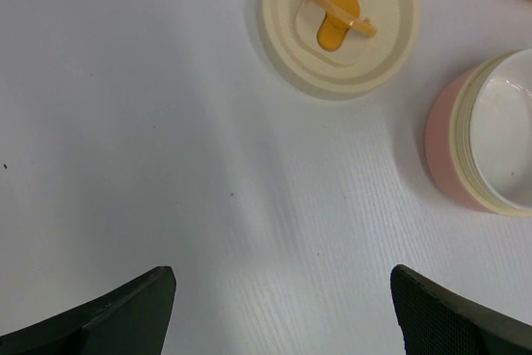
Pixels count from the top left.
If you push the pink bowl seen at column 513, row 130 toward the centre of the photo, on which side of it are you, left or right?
right
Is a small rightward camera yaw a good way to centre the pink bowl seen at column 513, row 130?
yes
